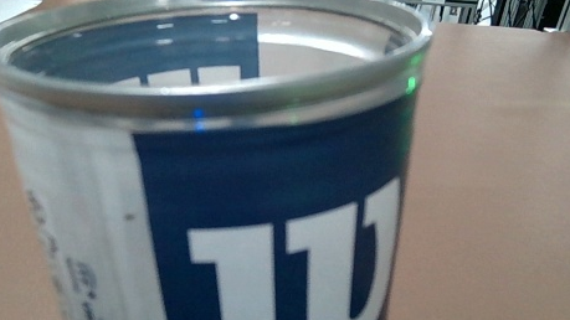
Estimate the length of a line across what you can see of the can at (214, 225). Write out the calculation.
True span: about 5.7 cm
Edge pixels: (36, 225), (398, 225)
Apparent span = 398 - 36 = 362 px
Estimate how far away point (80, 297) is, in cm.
7.5
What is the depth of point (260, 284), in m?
0.07
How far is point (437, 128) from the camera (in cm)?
58.1
